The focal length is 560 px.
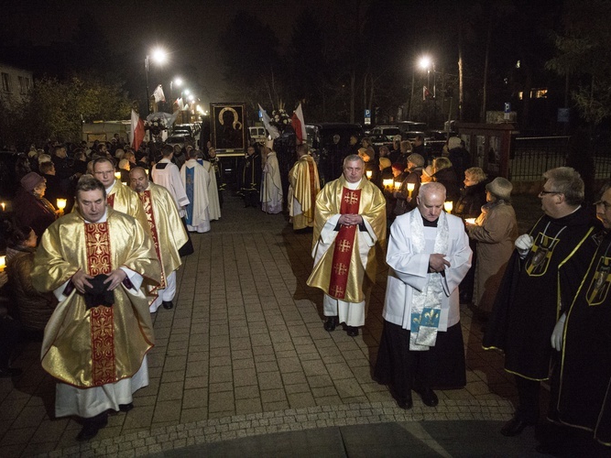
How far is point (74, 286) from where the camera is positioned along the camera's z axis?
445cm

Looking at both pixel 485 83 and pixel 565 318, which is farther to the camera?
pixel 485 83

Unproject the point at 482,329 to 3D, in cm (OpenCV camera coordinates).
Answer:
(216, 122, 680)

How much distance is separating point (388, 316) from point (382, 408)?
836 mm

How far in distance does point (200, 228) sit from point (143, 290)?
7.95 metres

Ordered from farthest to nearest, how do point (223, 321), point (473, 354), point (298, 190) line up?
point (298, 190), point (223, 321), point (473, 354)

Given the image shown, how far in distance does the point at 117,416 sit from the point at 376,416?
2269mm

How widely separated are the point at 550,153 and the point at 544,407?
16.6m

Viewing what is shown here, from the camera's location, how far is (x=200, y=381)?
18.3ft

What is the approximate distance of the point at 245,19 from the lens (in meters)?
62.6

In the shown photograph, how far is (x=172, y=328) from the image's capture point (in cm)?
702

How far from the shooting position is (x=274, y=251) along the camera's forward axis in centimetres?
1085

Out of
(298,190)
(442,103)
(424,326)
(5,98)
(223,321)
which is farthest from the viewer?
(442,103)

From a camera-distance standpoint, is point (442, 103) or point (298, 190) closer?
point (298, 190)

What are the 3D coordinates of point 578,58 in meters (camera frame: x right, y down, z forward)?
(8.44, -5.28, 17.21)

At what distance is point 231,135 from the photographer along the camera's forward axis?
790 inches

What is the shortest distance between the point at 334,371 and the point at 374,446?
4.44 ft

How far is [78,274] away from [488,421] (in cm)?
360

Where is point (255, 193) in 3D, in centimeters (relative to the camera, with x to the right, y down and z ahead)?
(-144, -101, 1608)

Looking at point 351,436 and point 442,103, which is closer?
point 351,436

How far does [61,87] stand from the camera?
3258 cm

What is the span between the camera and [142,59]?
7559 cm

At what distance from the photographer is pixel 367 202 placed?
6683 millimetres
